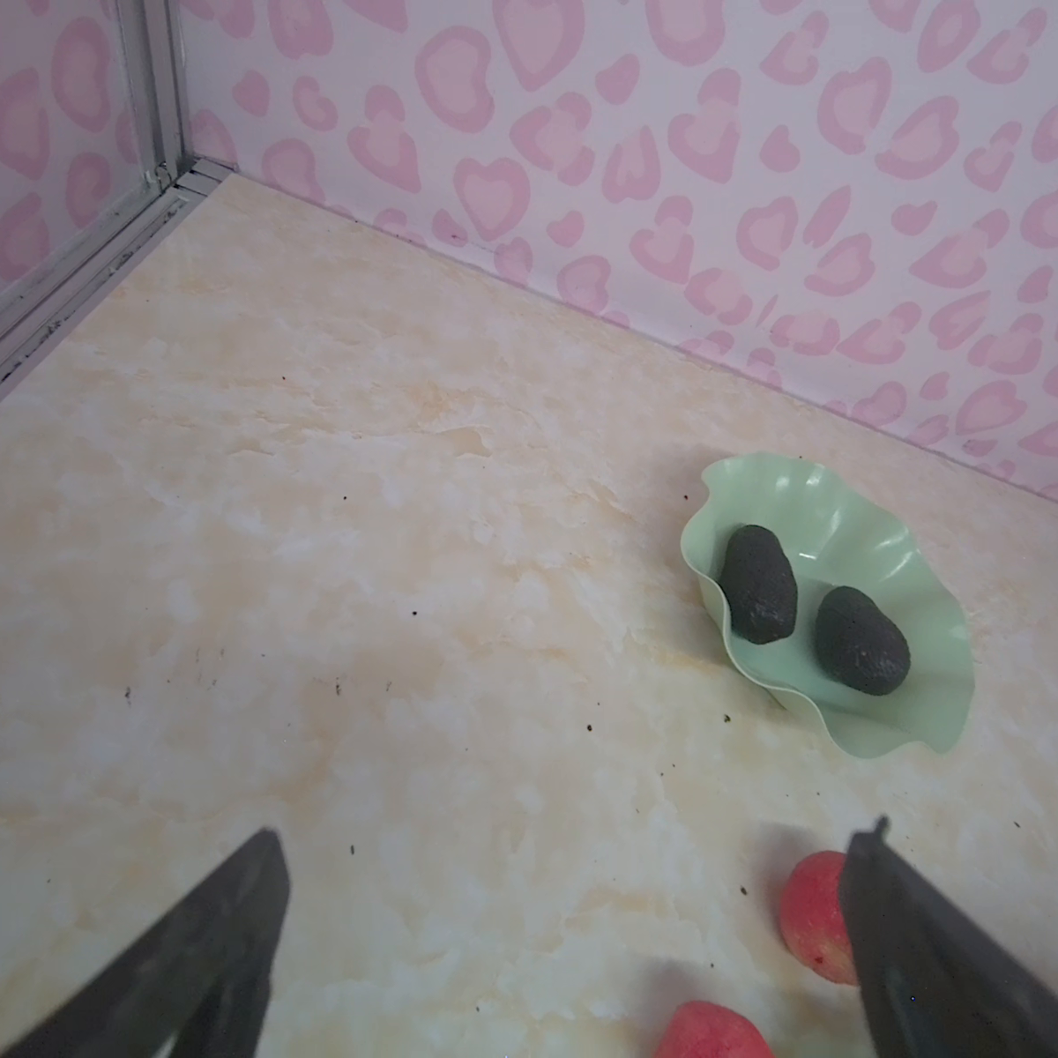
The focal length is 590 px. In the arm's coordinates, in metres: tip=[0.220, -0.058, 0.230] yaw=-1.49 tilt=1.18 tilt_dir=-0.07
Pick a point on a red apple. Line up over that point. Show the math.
Red apple: pixel (812, 923)
Where the gripper would land: (373, 985)
Gap right in the picture ≈ 0.207 m
Gap up in the picture ≈ 0.024 m
Picture right, in the arm's axes = (cos(yaw), sin(yaw)) = (cos(-1.49), sin(-1.49)) = (0.081, -0.997)
Picture up, in the arm's axes = (-sin(yaw), cos(yaw)) = (0.997, 0.081)
Move = gap right * picture right + gap up * picture up = 0.207 * (0.081, -0.997) + 0.024 * (0.997, 0.081) = (0.041, -0.204) m
New position = tip + move = (0.220, -0.058) + (0.041, -0.204) = (0.261, -0.262) m
Distance to move = sqrt(0.041^2 + (-0.204)^2) = 0.208 m
Lined up before the move (within 0.02 m)? 0.208 >= 0.02, so no
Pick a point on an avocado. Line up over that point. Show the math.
Avocado: pixel (859, 641)
Where the gripper would land: (373, 985)
Gap right in the picture ≈ 0.287 m
Gap up in the picture ≈ 0.182 m
Picture right, in the arm's axes = (cos(yaw), sin(yaw)) = (cos(-1.49), sin(-1.49)) = (0.081, -0.997)
Picture up, in the arm's axes = (-sin(yaw), cos(yaw)) = (0.997, 0.081)
Move = gap right * picture right + gap up * picture up = 0.287 * (0.081, -0.997) + 0.182 * (0.997, 0.081) = (0.205, -0.271) m
New position = tip + move = (0.220, -0.058) + (0.205, -0.271) = (0.425, -0.329) m
Distance to move = sqrt(0.205^2 + (-0.271)^2) = 0.340 m
Lined up before the move (within 0.02 m)? 0.340 >= 0.02, so no
